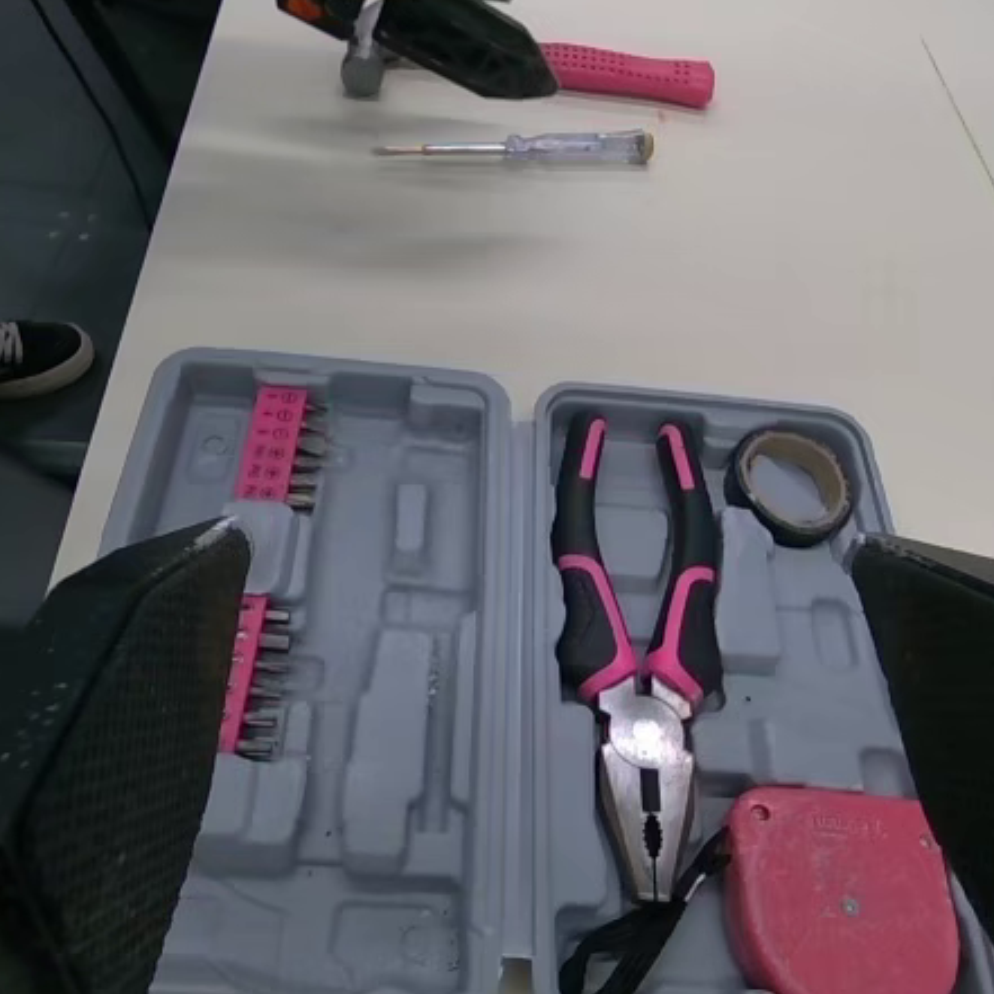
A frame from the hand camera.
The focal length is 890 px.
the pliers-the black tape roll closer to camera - The pliers
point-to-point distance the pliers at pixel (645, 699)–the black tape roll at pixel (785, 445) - 11 cm
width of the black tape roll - 4 cm
